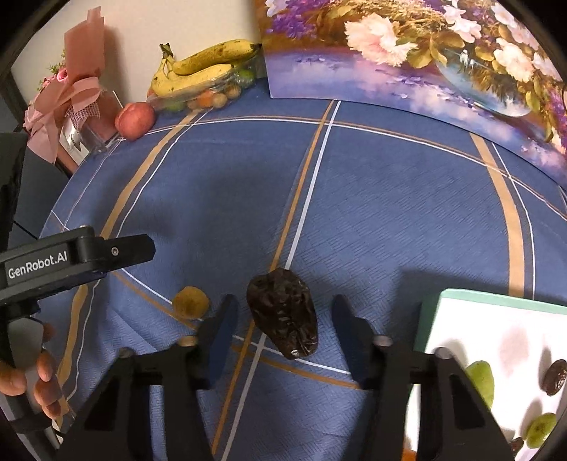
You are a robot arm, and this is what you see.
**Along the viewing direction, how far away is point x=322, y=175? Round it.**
18 centimeters

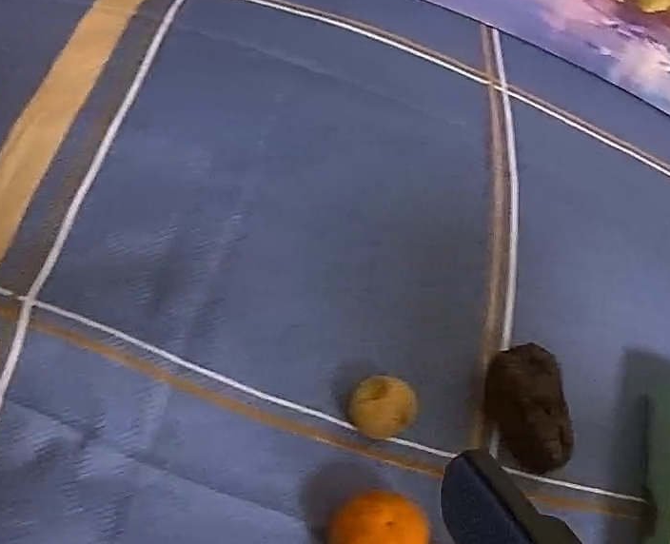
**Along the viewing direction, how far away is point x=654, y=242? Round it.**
33 centimeters

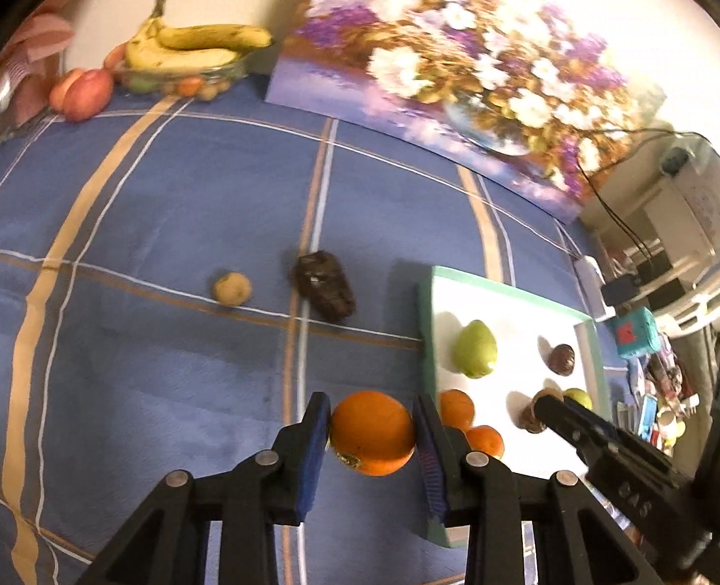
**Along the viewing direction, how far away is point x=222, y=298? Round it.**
20 centimeters

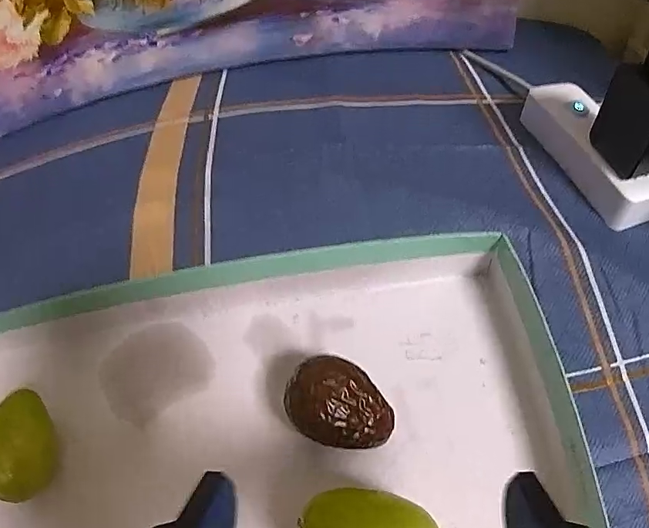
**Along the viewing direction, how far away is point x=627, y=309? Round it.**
22 centimeters

